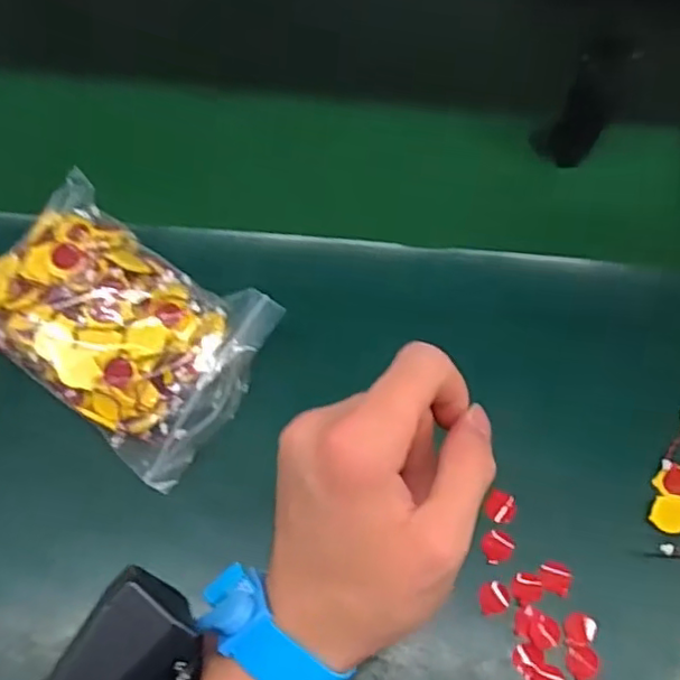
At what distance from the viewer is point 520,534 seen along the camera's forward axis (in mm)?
344

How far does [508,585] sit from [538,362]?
0.129m

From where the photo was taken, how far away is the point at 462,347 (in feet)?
1.296

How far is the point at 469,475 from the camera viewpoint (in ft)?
0.782

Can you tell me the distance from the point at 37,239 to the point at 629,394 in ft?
1.096

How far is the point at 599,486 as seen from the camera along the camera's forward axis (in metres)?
0.356

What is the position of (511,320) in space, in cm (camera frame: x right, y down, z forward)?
(10.1, -0.6, 40.8)

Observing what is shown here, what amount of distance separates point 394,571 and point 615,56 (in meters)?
0.365

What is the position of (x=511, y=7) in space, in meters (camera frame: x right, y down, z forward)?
(0.177, -0.328, 0.771)

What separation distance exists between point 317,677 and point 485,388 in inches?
7.96

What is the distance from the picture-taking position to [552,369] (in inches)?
15.34

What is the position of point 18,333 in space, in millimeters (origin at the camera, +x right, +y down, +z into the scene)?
(-169, 1, 364)

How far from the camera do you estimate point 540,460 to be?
1.196 feet

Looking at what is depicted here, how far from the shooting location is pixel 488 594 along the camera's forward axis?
0.328 m

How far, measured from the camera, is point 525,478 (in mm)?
359

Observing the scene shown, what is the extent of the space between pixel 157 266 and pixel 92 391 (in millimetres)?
83

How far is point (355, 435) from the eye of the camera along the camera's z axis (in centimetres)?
21.9

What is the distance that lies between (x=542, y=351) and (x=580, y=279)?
0.195 ft
